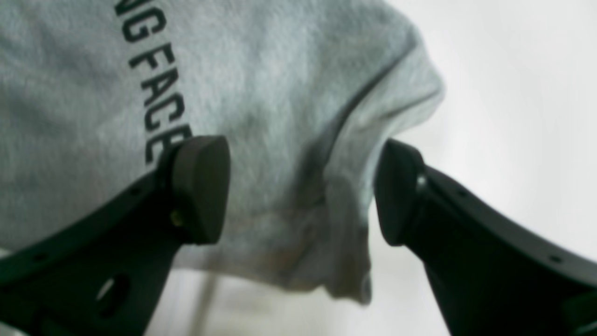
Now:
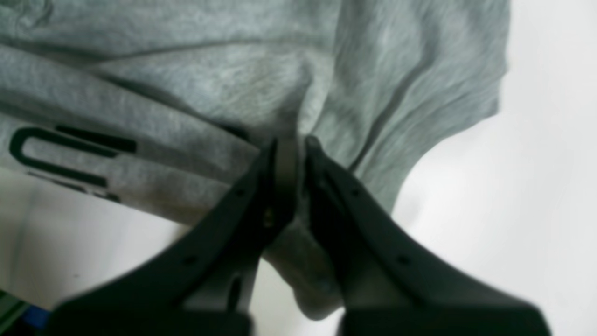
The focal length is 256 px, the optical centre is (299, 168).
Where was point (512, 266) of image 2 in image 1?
[566, 213]
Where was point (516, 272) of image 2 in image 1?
[574, 218]
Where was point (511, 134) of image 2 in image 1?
[502, 88]
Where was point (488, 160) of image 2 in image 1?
[489, 116]
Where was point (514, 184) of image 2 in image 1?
[527, 131]
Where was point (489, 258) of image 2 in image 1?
[535, 210]
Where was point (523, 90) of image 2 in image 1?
[495, 49]
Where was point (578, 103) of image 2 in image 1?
[556, 43]
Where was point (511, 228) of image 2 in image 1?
[545, 173]
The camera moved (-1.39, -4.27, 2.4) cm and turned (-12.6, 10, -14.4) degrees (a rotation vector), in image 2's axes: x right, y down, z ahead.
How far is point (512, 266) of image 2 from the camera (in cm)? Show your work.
Same point in image 1: (566, 213)
Lens distortion: small
With the camera's turn undone = (566, 213) rotated by (12.6, -10, 14.4) degrees = (471, 203)
Shift in y = 203 - 266 = -63 px
Pixels from centre = 203 - 168 = 35 px
Depth = (focal length * move down - pixels from centre * move ahead) / shift = (256 * (-4.27) - 35 * 2.4) / (-63) = (-1093.12 - 84) / (-63) = -1177.12 / (-63) = 18.7 cm
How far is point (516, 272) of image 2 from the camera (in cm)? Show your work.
Same point in image 1: (574, 218)
Lens distortion: too large to triangulate
Estimated depth ~ 19.1 cm
